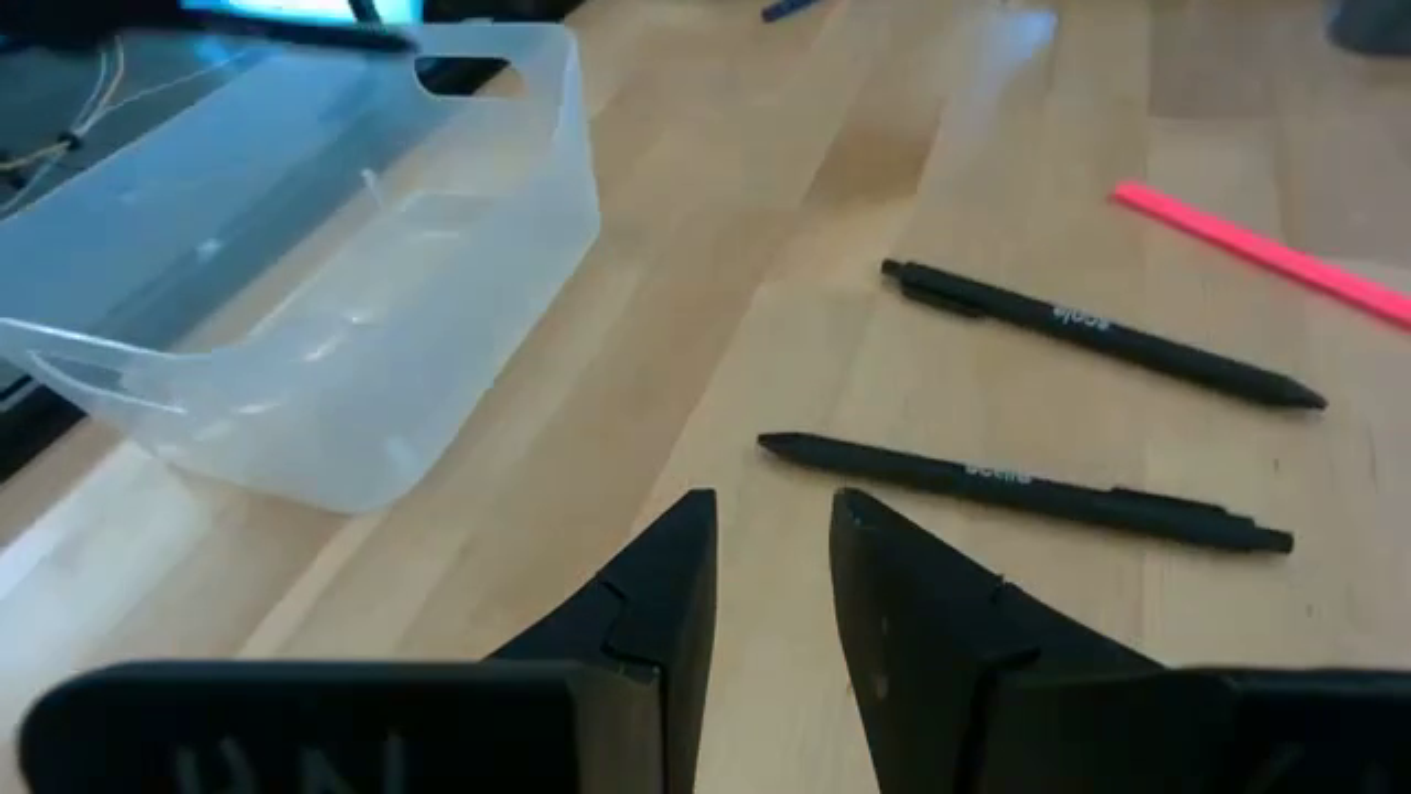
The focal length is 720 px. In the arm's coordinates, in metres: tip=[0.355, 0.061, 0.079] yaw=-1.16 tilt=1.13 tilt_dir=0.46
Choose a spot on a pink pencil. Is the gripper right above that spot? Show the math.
Pink pencil: at (1306, 267)
Where the gripper would land: (791, 741)
Offset right in the image: about 0.196 m
Offset up in the image: about 0.151 m
Image right, in the arm's axes = (cos(yaw), sin(yaw)) = (cos(-1.16), sin(-1.16)) = (0.399, -0.917)
Image up, in the arm's axes = (-sin(yaw), cos(yaw)) = (0.917, 0.399)
Move = offset right * image right + offset up * image up = 0.196 * (0.399, -0.917) + 0.151 * (0.917, 0.399) = (0.217, -0.119) m
New position = tip + move = (0.355, 0.061) + (0.217, -0.119) = (0.572, -0.058) m
Length of the move = sqrt(0.217^2 + (-0.119)^2) = 0.247 m
Lined up (within 0.02 m)? 0.247 >= 0.02, so no
